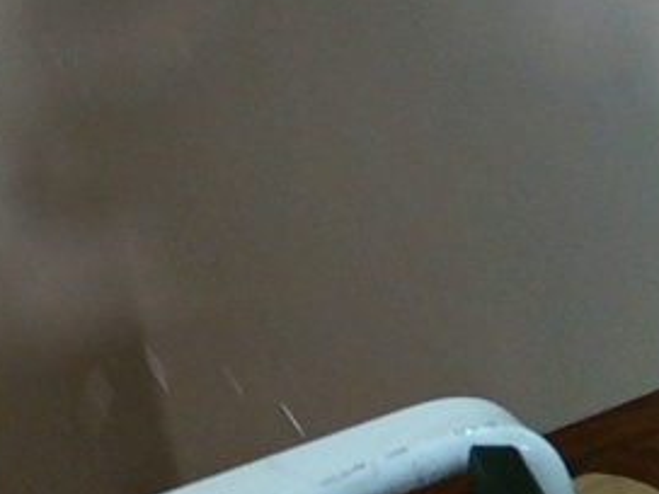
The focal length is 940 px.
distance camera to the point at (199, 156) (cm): 28
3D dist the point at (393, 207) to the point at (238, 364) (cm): 7
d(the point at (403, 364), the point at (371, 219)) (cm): 5
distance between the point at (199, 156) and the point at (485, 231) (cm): 10
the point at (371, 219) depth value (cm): 30
